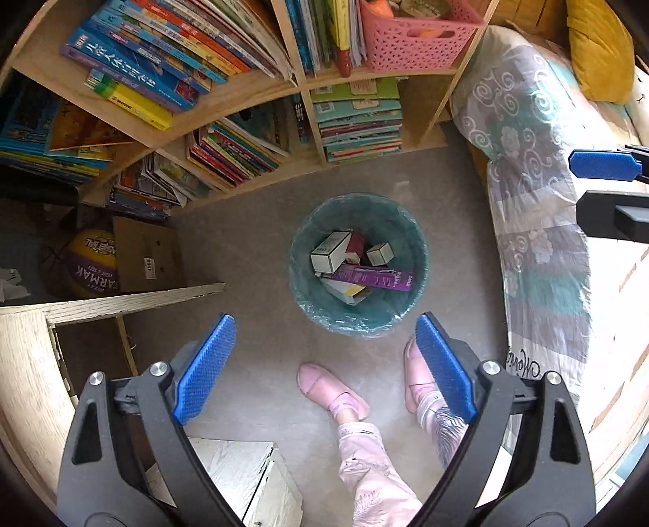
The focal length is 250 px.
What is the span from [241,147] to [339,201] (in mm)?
307

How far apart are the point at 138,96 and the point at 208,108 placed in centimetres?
13.3

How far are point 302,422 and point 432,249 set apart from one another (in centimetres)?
67.3

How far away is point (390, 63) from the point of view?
0.969 ft

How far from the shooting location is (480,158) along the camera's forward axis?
55.3 cm

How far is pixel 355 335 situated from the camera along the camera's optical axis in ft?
1.336

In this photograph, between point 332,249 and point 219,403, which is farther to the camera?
point 219,403

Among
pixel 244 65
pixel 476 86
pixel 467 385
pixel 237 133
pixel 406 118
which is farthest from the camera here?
pixel 406 118

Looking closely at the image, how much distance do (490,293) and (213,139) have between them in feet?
2.824

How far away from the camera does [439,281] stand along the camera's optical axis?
66.5cm

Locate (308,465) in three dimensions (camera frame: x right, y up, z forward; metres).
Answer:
(-0.060, -0.756, 0.655)

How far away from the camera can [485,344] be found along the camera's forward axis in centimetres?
63.3

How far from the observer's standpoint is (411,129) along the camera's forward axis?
0.643m

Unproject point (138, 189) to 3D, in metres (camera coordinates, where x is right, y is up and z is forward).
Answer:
(-0.503, 0.176, 0.519)

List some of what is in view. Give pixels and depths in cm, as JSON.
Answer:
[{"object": "wooden bookshelf", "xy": [252, 94], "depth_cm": 33.9}, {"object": "purple flat pack", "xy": [373, 279], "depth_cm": 49.6}, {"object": "teal liner", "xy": [417, 248], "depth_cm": 43.4}, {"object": "patterned quilt", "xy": [535, 226], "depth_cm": 36.0}, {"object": "cardboard box", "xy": [148, 254], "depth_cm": 55.5}, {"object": "smaller white box", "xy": [379, 254], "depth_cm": 56.1}]

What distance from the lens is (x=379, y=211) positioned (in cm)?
45.2

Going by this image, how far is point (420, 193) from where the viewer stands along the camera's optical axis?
682mm

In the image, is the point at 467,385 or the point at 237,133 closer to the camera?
the point at 467,385
